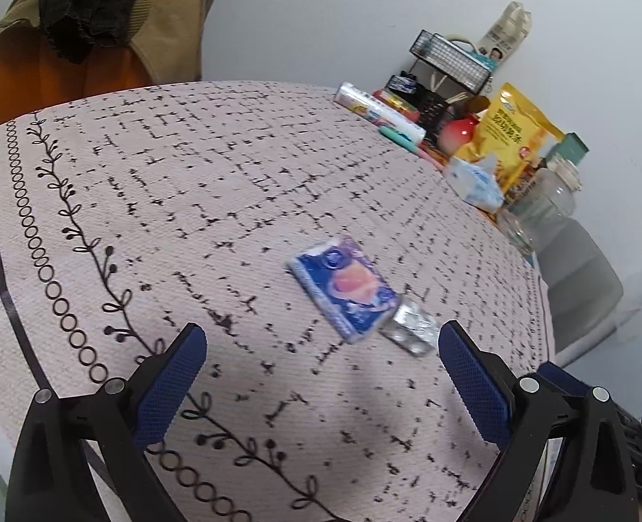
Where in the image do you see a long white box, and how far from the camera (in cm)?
(378, 110), 52.7 cm

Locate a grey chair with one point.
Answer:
(579, 281)

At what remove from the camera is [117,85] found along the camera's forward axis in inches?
16.31

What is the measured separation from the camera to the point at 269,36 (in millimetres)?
1065

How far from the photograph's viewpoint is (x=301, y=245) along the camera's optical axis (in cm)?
23.2

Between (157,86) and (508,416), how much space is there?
43.9 centimetres

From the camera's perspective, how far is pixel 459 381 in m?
0.092

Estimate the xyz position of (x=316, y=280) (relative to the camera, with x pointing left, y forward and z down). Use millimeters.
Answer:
(3, 195, 13)

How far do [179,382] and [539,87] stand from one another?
1.146m

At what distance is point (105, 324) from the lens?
122 millimetres

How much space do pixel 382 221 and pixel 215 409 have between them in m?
0.252

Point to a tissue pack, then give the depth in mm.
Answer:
(474, 182), 491 mm

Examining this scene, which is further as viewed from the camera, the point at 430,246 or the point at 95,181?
the point at 430,246

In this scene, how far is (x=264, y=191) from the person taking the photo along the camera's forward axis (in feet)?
0.828

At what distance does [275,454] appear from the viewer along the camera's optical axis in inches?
4.97

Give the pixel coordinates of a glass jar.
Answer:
(546, 204)

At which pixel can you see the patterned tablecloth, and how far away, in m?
(177, 204), 0.196 m

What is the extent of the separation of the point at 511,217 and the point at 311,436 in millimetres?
601

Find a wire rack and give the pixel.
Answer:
(452, 58)

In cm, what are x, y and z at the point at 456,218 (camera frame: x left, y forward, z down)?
(-22.3, 44.4, -6.8)

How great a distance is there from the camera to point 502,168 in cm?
61.8

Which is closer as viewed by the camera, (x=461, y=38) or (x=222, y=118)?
(x=222, y=118)

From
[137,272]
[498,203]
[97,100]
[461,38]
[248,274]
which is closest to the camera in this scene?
[137,272]
